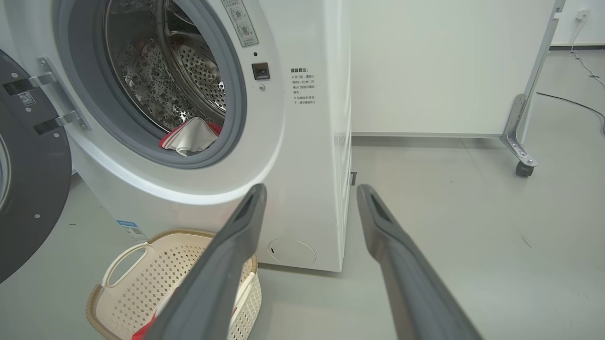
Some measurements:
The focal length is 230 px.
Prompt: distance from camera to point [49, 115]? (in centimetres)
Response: Approx. 39.4 centimetres

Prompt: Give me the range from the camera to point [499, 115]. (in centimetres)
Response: Approx. 82.3 centimetres

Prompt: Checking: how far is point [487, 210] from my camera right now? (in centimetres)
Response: Approx. 67.2 centimetres

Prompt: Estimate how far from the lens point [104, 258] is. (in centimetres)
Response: Approx. 70.5 centimetres

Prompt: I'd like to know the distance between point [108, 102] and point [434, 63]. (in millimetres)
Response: Approx. 939 millimetres

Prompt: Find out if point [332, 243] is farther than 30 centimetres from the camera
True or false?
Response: True

